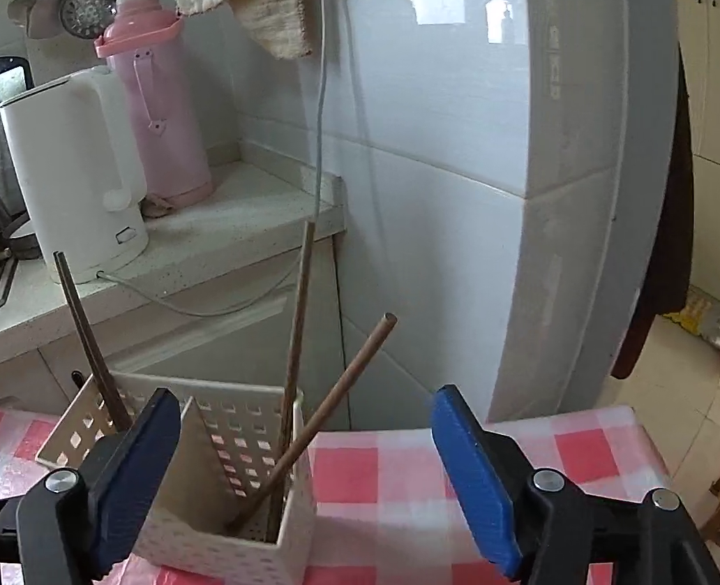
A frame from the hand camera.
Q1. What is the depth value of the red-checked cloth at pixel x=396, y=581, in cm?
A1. 26.2 cm

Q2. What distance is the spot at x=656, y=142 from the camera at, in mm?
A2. 369 mm

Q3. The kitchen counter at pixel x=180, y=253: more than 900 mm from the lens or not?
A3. No

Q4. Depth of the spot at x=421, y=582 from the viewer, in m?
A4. 0.260 m

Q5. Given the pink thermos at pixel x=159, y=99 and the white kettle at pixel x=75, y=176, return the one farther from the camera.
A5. The pink thermos

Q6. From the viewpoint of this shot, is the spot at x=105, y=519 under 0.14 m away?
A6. Yes

